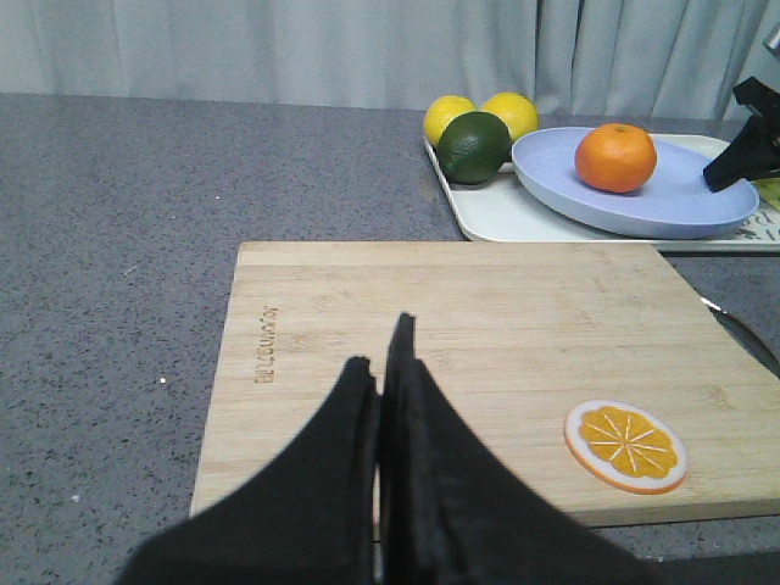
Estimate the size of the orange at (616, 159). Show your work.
True span ~ 6.7 cm
Opposite edges: (616, 123), (616, 191)
Span in pixels = 191 - 123 = 68 px
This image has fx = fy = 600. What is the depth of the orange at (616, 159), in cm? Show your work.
Depth = focal length * true span / span in pixels = 600 * 6.7 / 68 = 59.1 cm
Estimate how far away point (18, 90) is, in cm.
74.3
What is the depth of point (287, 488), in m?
0.07
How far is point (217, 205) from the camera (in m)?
0.53
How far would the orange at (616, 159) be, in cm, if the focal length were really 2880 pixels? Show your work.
Depth = focal length * true span / span in pixels = 2880 * 6.7 / 68 = 283.8 cm
